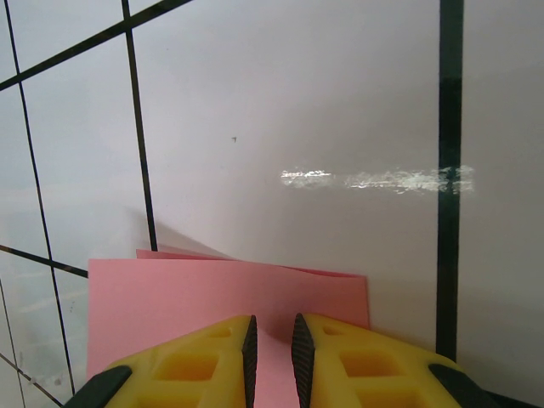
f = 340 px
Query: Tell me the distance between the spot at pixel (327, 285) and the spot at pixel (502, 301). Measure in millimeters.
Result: About 37 millimeters, straight-line.
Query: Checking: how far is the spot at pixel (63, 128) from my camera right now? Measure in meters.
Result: Close to 0.154 meters.
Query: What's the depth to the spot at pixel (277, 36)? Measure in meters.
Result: 0.083 meters or so.
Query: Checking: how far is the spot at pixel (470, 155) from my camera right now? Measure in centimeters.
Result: About 6.3 centimeters.
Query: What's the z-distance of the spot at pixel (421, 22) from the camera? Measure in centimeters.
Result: Looks like 6.4 centimeters.
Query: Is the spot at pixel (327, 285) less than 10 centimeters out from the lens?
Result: yep
